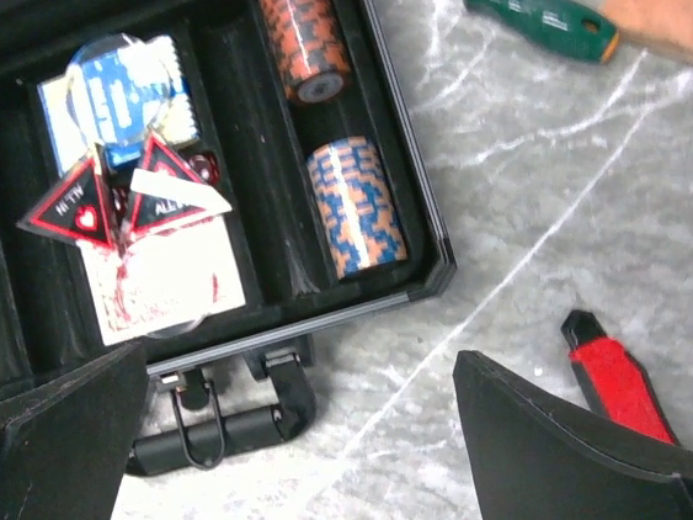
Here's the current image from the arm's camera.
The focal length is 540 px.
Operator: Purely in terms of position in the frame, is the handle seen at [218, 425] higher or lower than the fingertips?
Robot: In the frame, the handle seen at [218, 425] appears lower than the fingertips.
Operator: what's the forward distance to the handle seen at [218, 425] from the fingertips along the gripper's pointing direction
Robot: 5.8cm in the pointing direction.
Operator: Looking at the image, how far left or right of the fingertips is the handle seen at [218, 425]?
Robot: Just about 5.2cm left.
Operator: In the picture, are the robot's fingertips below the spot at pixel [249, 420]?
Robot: No.
